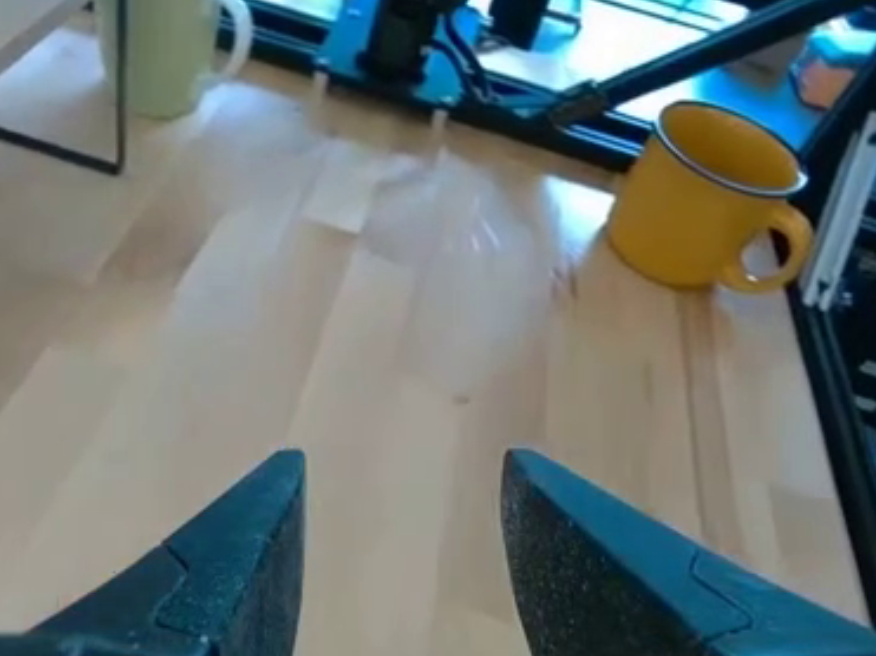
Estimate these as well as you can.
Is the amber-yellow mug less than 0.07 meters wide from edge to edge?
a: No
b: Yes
a
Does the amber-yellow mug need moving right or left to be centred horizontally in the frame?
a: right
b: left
b
